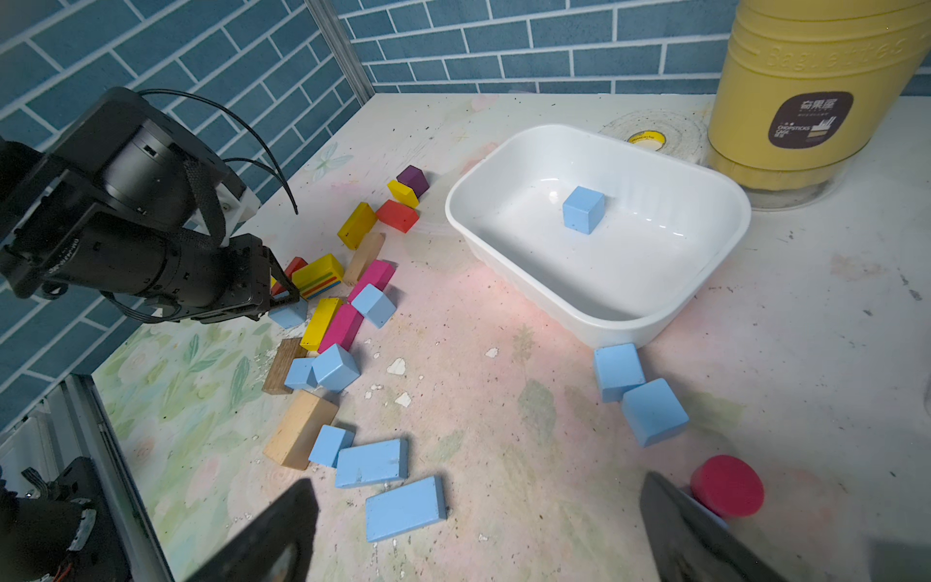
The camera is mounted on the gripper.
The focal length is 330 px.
After a horizontal mirror of the image, is the small cube at (330, 443) found to the right or left of the red disc?

Right

Which side of the tan block at (299, 428) needs a block so the red disc can't slide sideways into it, left or right, from the camera's view?

Right

A robot ignoring depth compares the image sizes of the small cube at (330, 443) and the red disc. Would it underestimate or overestimate the true size of the small cube at (330, 443) relative to the red disc?

Underestimate

Which of the red disc or the tan block at (299, 428) could the wrist camera touch with a shorter straight move?

The red disc

Which thirds line would the tan block at (299, 428) have to cross the centre of the frame to reach: left or right?

Right

